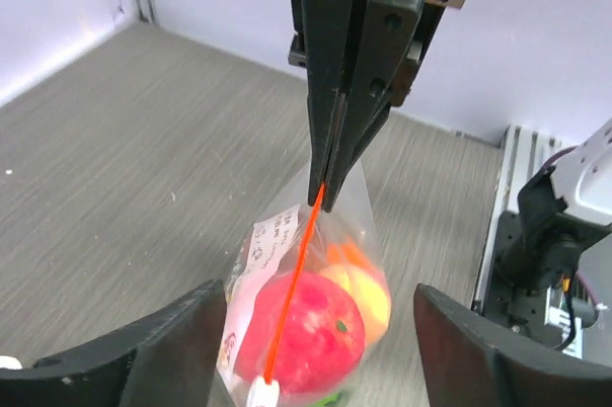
### Tearing strips off a print of this image starting at its top, which of the red apple seen at (322, 336) or the white label seen at (274, 235) is torn away first?
The white label

### Suppose the gripper picks items starting from the bottom of the frame and working up. Which of the white label seen at (274, 235) or the red apple seen at (322, 336) does it pick second?
The white label

